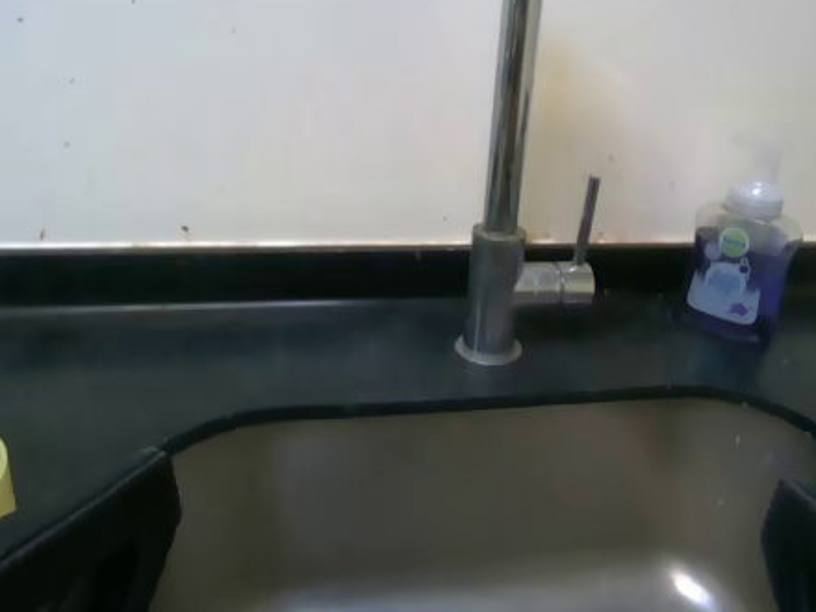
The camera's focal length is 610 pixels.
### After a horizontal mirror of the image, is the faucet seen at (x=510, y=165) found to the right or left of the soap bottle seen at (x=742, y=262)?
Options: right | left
right

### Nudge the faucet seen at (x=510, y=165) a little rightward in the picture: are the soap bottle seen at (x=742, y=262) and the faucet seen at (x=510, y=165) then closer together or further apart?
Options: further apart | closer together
closer together

